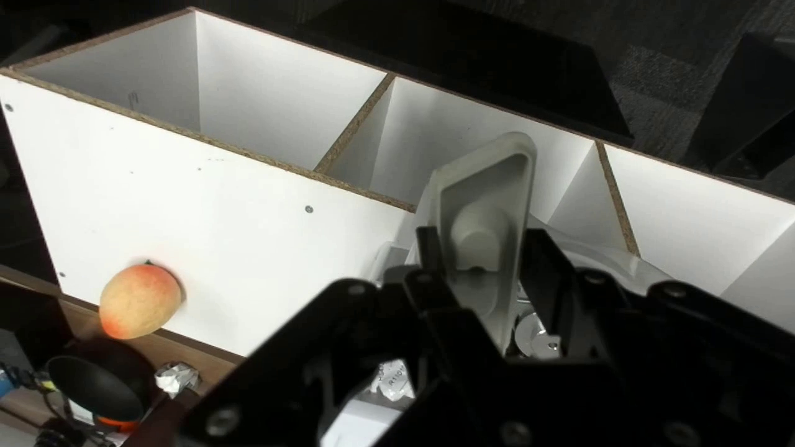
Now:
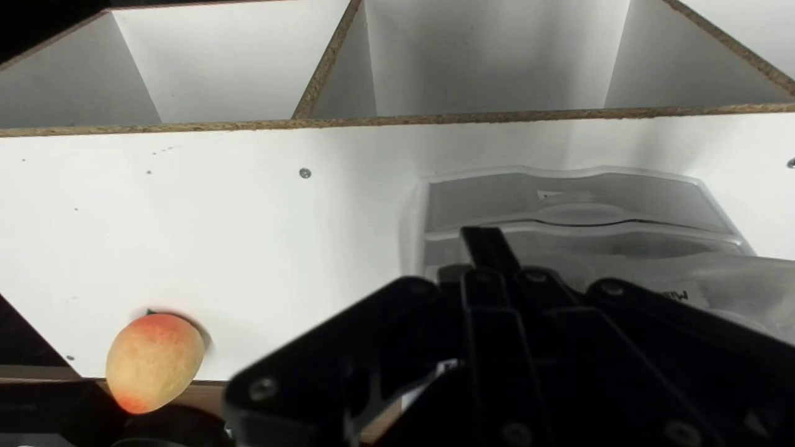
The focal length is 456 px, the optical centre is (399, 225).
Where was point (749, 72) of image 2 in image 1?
[623, 246]
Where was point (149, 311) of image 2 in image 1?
[148, 262]
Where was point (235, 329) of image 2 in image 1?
[209, 297]
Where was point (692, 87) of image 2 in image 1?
[596, 239]
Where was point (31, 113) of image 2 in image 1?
[112, 79]
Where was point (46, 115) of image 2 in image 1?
[121, 82]
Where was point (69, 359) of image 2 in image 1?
[61, 275]
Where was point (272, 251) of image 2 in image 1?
[263, 251]
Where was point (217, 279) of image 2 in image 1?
[212, 257]
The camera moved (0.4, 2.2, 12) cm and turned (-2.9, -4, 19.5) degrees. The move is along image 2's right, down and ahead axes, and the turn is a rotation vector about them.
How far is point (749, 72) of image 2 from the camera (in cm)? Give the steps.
Same point in image 1: (623, 246)
Lens distortion: small
Without the rotation = (623, 246) rotated by (2.9, 4, -19.5) degrees = (654, 139)
Shift in x = 654 - 749 = -95 px
Pixels from centre = 654 - 399 = 255 px
Depth = (focal length * move right - pixels from centre * move ahead) / shift = (456 * 0.4 - 255 * 12) / (-95) = (182.4 - 3060) / (-95) = -2877.6 / (-95) = 30.3 cm
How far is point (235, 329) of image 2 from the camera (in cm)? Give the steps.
Same point in image 1: (209, 297)
Lens distortion: small
Without the rotation = (209, 297) rotated by (2.9, 4, -19.5) degrees = (276, 324)
Shift in x = 276 - 235 = 41 px
Pixels from centre = 276 - 399 = -123 px
Depth = (focal length * move right - pixels from centre * move ahead) / shift = (456 * 0.4 - (-123) * 12) / 41 = (182.4 - (-1476)) / 41 = 1658.4 / 41 = 40.4 cm
